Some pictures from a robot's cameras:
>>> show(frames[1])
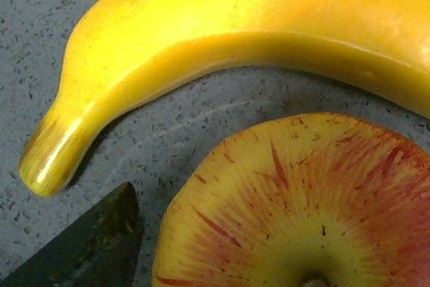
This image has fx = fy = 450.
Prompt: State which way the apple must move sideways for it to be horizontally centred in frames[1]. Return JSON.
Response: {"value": "left"}

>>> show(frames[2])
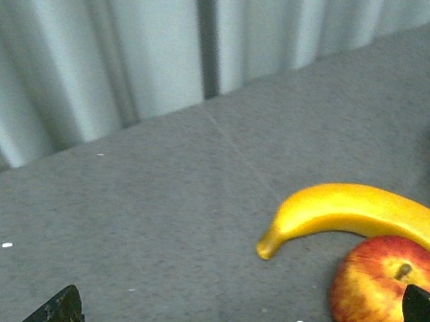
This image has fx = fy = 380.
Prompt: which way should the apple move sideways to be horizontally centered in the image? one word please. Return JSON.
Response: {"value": "left"}

